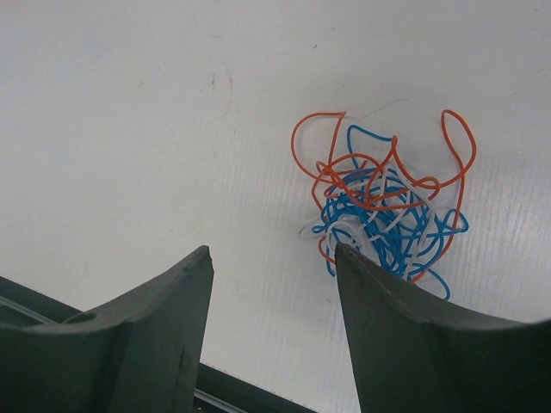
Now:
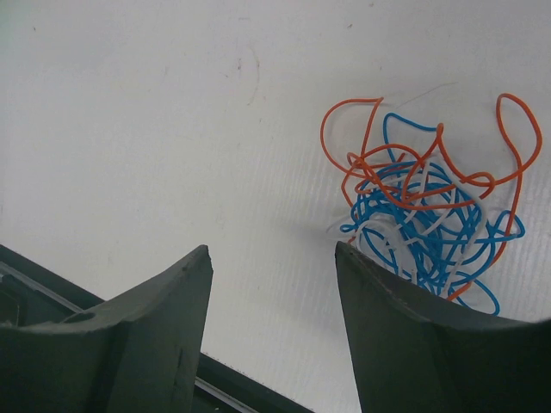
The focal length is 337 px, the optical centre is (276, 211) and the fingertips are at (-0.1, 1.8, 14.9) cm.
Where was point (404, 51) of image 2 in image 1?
[363, 70]
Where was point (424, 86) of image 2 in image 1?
[381, 101]
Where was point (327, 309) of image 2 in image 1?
[303, 305]
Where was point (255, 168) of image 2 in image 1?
[230, 176]
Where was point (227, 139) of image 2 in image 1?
[203, 149]
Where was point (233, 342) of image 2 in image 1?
[213, 342]
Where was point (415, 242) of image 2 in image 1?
[377, 238]
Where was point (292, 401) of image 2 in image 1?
[272, 394]
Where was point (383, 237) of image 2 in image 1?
[350, 235]
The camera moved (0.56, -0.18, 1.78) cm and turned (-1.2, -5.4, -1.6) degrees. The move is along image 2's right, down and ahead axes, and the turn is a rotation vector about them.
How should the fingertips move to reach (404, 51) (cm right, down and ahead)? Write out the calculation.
Same point in image 1: (363, 70)
Lens distortion: small
Corrected for the turn = (363, 70) rotated by (1.2, 5.4, 1.6) degrees = (403, 60)
Shift in y = 60 − 51 = 9 px, too small to triangulate
Depth by eye ≈ 19.8 cm
Right of the camera = (x − centre x) × depth / focal length = (404 − 276) × 19.8 / 337 = 7.5 cm
Down from the camera = (y − centre y) × depth / focal length = (51 − 211) × 19.8 / 337 = -9.4 cm
From the fingertips = (right, down, depth) − fingertips = (7.5, -9.4, 19.8) − (-0.1, 1.8, 14.9) = (7.6, -11.2, 4.9) cm
If I closed now, would that point be between the fingertips? no
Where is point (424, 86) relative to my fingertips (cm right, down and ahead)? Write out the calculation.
Same point in image 1: (381, 101)
Lens distortion: small
Corrected for the turn = (381, 101) rotated by (1.2, 5.4, 1.6) degrees = (421, 93)
Shift in y = 93 − 86 = 7 px, too small to triangulate
Depth by eye ≈ 19.3 cm
Right of the camera = (x − centre x) × depth / focal length = (424 − 276) × 19.3 / 337 = 8.5 cm
Down from the camera = (y − centre y) × depth / focal length = (86 − 211) × 19.3 / 337 = -7.2 cm
From the fingertips = (right, down, depth) − fingertips = (8.5, -7.2, 19.3) − (-0.1, 1.8, 14.9) = (8.6, -9.0, 4.4) cm
If I closed now, would that point be between the fingertips? no
